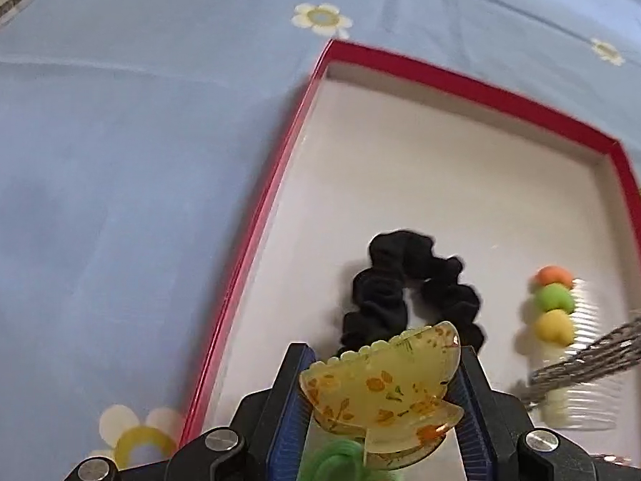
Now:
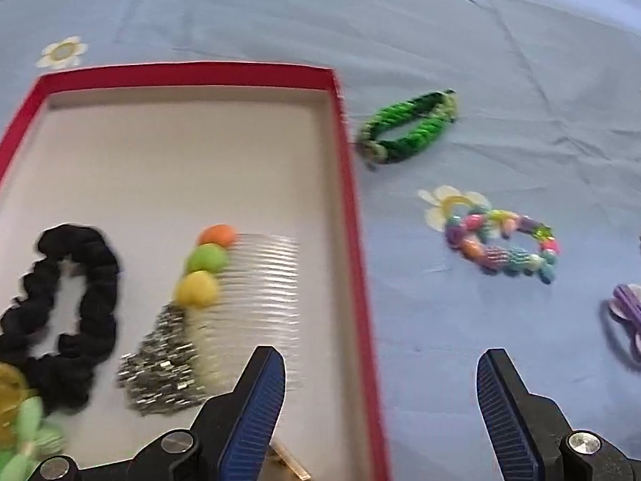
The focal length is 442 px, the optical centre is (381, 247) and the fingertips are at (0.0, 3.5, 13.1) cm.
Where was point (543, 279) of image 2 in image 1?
out of view
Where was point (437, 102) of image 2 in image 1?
out of view
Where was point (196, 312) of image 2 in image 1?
[557, 349]
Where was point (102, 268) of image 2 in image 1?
[460, 288]
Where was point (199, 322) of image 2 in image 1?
[561, 358]
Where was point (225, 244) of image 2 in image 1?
[569, 287]
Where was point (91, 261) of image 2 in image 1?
[445, 277]
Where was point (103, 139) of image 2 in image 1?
[394, 129]
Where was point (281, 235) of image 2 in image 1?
[591, 286]
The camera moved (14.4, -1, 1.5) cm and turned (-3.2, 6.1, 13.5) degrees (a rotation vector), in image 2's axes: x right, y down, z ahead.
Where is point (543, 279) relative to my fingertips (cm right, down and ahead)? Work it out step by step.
Match in image 1: out of view, so can't triangulate
Depth by eye ≈ 24.1 cm
Right of the camera ≈ 9.3 cm
Down from the camera ≈ 1.8 cm
Offset = (right, down, depth) - fingertips = (9.3, 1.8, 24.1) - (0.0, 3.5, 13.1) = (9.3, -1.7, 11.0) cm
Is that point where the fingertips would close? no
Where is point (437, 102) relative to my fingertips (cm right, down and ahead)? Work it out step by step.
Match in image 1: out of view, so can't triangulate
Depth by eye ≈ 29.2 cm
Right of the camera ≈ 3.9 cm
Down from the camera ≈ -10.0 cm
Offset = (right, down, depth) - fingertips = (3.9, -10.0, 29.2) - (0.0, 3.5, 13.1) = (3.9, -13.5, 16.1) cm
Is that point where the fingertips would close? no
